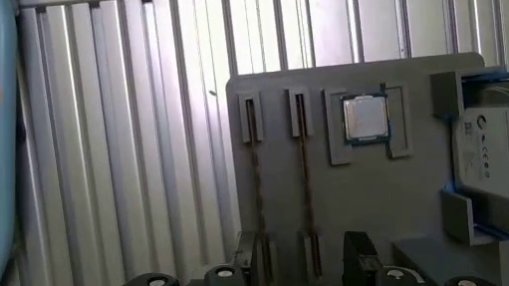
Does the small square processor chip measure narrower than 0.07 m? yes
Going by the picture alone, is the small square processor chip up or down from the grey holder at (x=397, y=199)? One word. up
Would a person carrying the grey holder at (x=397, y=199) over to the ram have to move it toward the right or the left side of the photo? left
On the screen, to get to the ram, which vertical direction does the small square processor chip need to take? down
